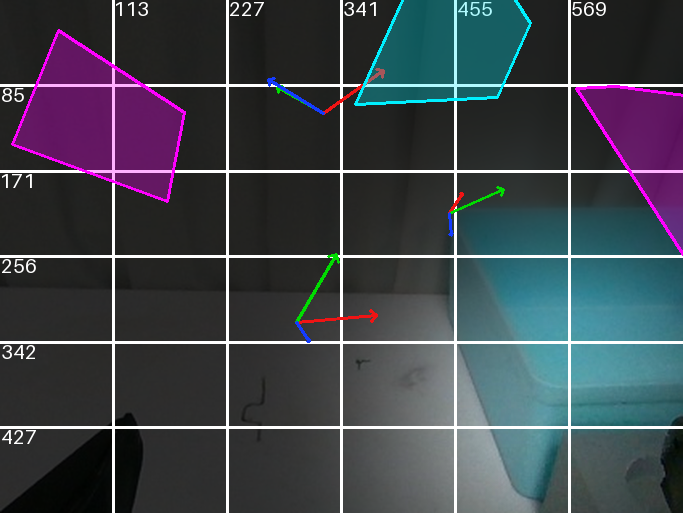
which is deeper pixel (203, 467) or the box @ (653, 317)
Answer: The box @ (653, 317).
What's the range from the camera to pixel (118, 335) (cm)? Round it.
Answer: 55cm.
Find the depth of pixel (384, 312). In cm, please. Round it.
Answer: 59cm.
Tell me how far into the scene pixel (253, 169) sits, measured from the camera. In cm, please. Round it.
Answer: 55cm.
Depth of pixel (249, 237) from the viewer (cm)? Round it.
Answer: 58cm.
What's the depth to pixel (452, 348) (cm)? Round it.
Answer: 54cm.
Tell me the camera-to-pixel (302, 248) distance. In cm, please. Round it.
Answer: 59cm.
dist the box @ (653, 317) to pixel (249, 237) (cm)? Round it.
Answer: 38cm.
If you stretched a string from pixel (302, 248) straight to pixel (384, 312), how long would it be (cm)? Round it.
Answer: 10cm.
